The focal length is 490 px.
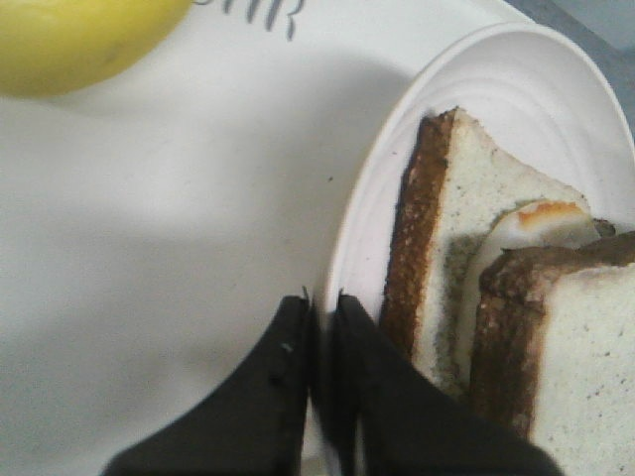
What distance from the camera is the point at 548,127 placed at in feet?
0.682

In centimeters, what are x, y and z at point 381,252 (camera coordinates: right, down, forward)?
(2.1, 1.2, 16.3)

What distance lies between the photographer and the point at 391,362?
0.283 feet

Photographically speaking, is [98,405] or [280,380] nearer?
[280,380]

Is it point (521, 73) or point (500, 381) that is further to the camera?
point (521, 73)

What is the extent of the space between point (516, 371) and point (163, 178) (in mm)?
137

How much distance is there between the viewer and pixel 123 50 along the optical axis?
0.476 feet

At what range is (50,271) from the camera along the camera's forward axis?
156 mm

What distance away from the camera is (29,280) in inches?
5.97

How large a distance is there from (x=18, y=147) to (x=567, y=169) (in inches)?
8.62

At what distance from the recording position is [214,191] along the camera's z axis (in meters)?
0.198

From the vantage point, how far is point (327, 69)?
0.251 metres

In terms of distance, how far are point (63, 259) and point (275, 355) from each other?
0.102 m

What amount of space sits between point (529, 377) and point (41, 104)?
0.571 feet

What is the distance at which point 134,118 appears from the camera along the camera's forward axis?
0.182m

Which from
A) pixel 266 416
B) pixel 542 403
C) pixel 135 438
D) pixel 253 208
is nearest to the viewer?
pixel 266 416

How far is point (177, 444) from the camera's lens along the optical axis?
0.061m

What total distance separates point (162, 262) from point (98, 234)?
24 millimetres

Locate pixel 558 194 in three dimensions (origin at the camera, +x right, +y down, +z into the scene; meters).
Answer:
(0.093, -0.008, 0.190)

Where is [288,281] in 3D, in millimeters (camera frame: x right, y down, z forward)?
(-13, 29, 213)

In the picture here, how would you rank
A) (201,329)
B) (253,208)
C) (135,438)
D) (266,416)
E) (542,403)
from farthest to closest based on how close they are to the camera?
(253,208), (201,329), (135,438), (542,403), (266,416)

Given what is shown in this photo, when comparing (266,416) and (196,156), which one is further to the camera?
(196,156)

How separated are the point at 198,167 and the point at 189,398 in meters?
0.087
